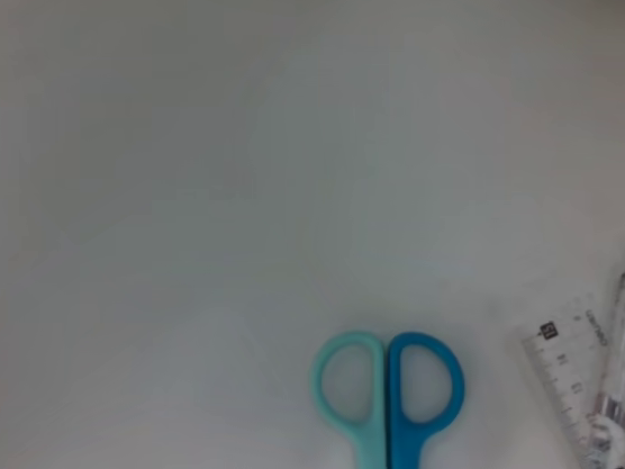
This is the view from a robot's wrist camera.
Q: Is point (57,45) out past 0.56 meters from the camera?
A: no
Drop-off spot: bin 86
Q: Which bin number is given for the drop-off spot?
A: Bin 86
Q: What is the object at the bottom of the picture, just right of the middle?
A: A pair of scissors
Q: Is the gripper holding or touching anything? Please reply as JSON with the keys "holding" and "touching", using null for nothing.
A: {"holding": null, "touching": null}
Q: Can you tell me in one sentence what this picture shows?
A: A plain pale surface with some two-tone handles near the bottom and a few clear plastic items at the lower right, one of them with printed markings.
Q: In this picture, how far from the camera is the blue scissors located at (391,402)? Roughly is fine.
A: 0.24 meters
